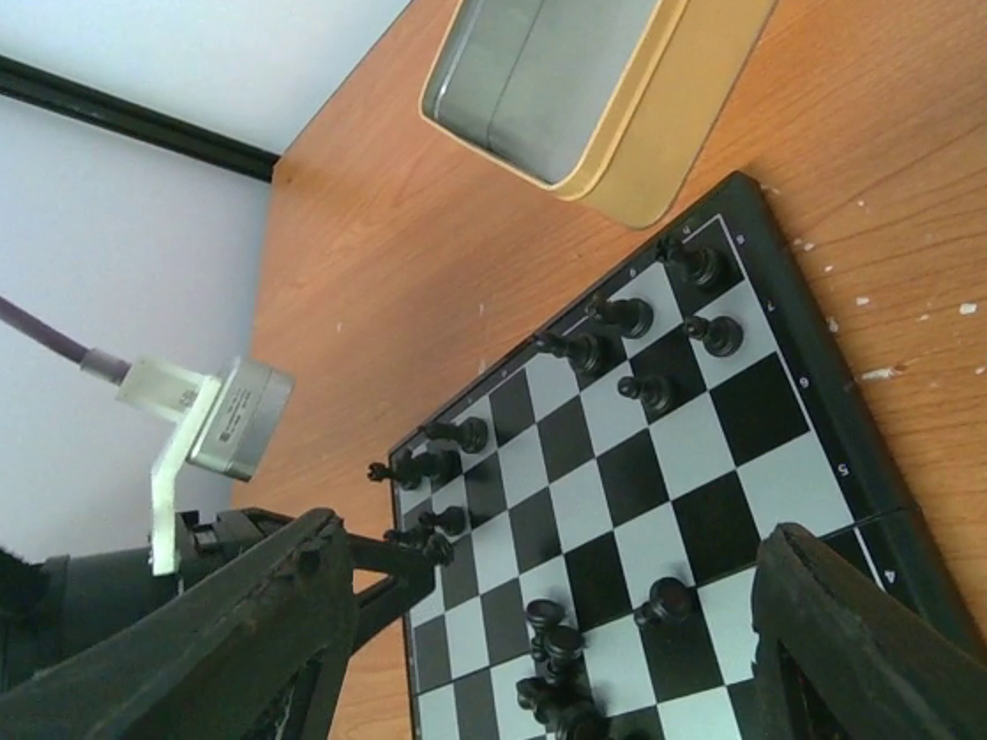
The black pawn seen at (721, 334) — how far ahead of the fingertips along the approach axis, in mm?
Answer:
154 millimetres
left or right of the jaws: the board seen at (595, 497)
Answer:
right
How far do I need to slide sideways to line up with the black pawn seen at (721, 334), in mm?
Answer:
right 60 millimetres
